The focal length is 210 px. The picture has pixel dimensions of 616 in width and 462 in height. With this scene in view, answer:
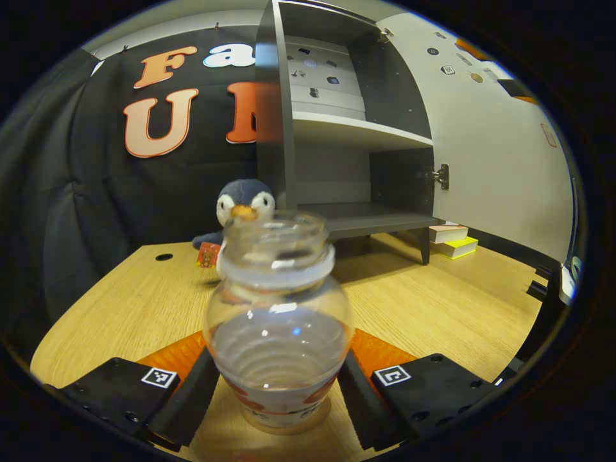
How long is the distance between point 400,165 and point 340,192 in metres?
0.20

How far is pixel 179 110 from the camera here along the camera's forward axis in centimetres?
50.9

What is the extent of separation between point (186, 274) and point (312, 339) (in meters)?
0.46

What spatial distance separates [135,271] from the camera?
383 millimetres

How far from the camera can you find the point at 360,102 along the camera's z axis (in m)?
0.58

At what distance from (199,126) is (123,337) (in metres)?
0.73

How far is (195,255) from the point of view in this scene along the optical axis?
54.2 cm

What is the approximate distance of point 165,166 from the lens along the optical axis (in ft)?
1.83

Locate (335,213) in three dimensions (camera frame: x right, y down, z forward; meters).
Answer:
(0.062, -0.043, 0.457)

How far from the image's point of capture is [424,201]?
43.8cm

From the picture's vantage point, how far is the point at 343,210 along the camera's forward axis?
49.2 cm

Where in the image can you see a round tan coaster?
[280, 428]

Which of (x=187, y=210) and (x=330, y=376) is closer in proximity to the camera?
(x=330, y=376)

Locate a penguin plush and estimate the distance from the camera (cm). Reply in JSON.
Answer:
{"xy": [244, 202], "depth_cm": 31.0}

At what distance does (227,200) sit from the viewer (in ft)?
1.01

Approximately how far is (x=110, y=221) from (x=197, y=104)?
625 millimetres

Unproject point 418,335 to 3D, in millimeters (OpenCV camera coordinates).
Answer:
(175, 173, 238)

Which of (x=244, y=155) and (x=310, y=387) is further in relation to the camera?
(x=244, y=155)

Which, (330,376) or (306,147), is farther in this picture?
(306,147)
